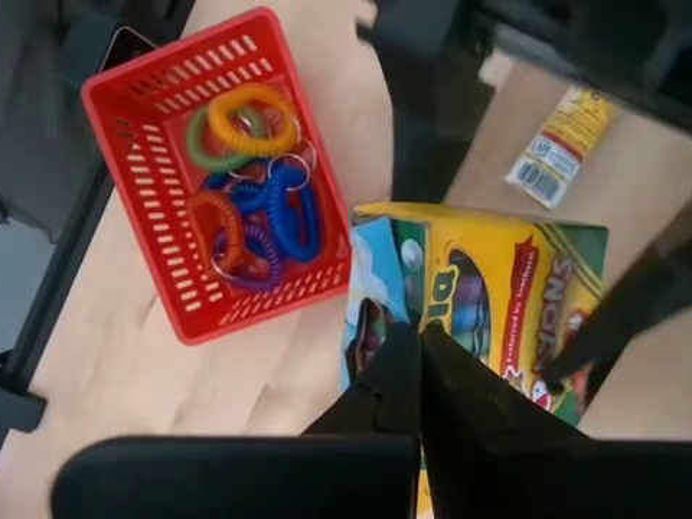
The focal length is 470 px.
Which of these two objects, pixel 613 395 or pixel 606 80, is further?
pixel 613 395

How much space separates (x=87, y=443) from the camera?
0.344 m

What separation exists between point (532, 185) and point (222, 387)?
24.0 cm

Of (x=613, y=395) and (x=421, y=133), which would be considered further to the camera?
(x=613, y=395)

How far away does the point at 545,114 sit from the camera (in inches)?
10.94

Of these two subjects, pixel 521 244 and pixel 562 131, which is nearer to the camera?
pixel 521 244

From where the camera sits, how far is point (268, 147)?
27.8 cm

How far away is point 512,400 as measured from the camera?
0.068 metres

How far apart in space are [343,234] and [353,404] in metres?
0.231

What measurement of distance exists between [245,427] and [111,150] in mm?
195

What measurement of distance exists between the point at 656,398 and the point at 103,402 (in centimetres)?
37.5

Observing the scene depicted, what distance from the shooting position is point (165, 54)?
25.0 cm

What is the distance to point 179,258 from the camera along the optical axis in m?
0.283

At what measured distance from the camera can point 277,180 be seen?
0.874 feet

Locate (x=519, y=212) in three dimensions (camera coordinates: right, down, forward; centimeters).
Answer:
(10.9, -2.9, 28.5)

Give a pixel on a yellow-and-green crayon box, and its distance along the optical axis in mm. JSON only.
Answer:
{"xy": [498, 310], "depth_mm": 130}

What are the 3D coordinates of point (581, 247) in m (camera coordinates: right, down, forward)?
(0.076, -0.004, 0.146)

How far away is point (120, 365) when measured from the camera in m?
0.335
